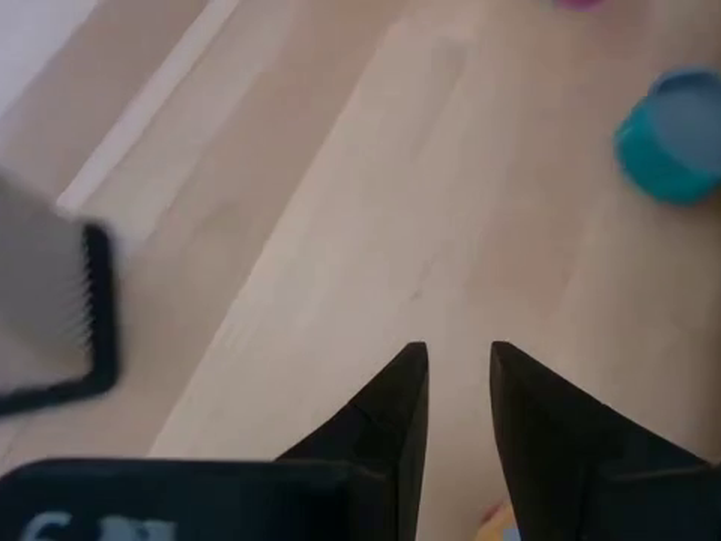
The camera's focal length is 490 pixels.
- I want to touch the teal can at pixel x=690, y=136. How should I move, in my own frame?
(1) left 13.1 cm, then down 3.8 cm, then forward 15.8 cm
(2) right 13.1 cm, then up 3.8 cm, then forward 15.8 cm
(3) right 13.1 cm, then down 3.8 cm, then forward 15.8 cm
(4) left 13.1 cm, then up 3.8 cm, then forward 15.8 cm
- 2
